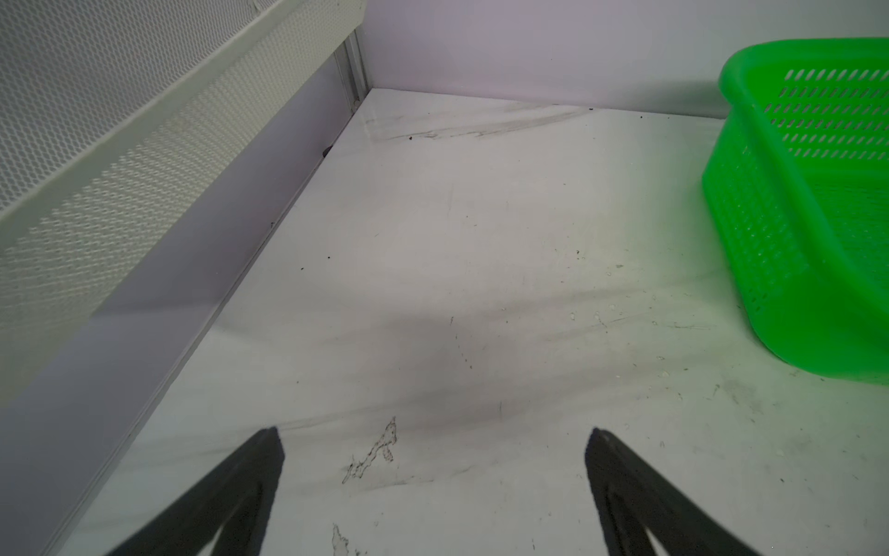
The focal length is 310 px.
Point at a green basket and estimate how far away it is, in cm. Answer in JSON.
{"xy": [807, 97], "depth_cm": 26.7}
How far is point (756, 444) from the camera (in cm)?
19.6
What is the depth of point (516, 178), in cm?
34.0
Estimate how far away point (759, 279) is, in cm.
21.7
